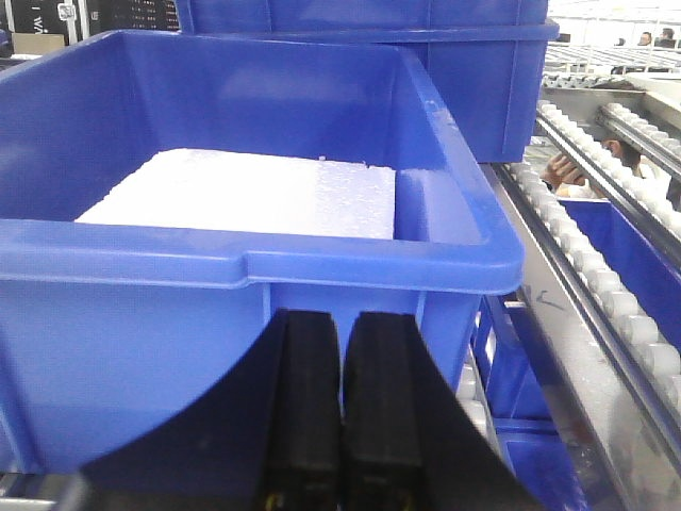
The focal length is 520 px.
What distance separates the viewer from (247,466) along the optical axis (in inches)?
2.53

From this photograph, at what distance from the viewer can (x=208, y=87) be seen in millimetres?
631

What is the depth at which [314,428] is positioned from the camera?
7.9 centimetres

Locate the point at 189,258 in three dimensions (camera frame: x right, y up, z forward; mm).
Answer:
(-53, -10, 199)

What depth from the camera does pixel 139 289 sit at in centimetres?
22.5

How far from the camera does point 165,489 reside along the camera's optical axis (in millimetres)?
59

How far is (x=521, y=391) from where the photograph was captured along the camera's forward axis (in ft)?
2.54

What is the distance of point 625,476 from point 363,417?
0.28 metres

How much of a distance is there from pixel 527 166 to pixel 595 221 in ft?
1.41

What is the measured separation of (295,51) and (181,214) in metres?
0.28

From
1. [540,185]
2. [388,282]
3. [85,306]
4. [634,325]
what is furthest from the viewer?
[540,185]

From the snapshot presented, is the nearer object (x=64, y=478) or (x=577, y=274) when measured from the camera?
(x=64, y=478)

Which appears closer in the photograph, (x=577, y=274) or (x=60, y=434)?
(x=60, y=434)

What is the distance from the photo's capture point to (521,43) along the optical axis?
0.61 meters

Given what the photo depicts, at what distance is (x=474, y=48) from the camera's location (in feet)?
2.03

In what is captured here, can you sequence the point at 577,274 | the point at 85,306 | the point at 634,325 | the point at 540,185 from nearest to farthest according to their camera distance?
the point at 85,306 → the point at 634,325 → the point at 577,274 → the point at 540,185

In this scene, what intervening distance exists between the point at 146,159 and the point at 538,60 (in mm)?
486

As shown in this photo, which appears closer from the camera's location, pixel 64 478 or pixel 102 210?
pixel 64 478

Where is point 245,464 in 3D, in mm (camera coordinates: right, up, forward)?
(-10, -28, 65)

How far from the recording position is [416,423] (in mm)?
79

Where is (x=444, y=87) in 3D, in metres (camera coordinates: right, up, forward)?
(0.140, 0.176, 0.642)

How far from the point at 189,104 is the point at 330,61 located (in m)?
0.18

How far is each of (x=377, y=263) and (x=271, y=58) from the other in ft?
1.54
